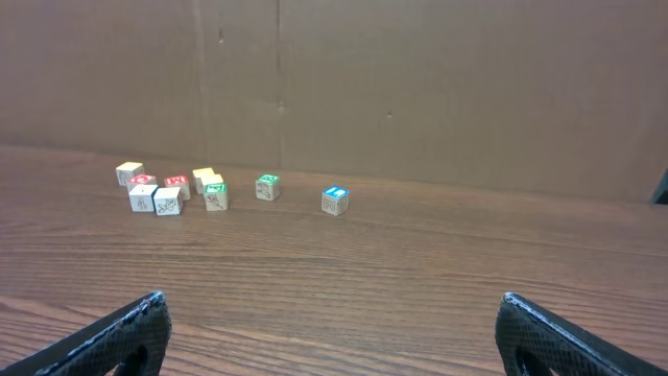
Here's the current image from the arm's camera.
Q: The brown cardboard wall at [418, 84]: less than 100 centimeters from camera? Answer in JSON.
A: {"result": true}
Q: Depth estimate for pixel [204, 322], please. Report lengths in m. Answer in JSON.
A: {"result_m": 0.315}
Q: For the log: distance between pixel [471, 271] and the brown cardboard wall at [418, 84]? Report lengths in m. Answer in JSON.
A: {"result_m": 0.307}
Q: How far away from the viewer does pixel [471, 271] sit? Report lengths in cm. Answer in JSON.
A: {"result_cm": 40.0}
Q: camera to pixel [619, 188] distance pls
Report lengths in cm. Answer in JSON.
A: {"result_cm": 57.5}
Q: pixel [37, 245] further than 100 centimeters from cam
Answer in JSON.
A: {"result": false}
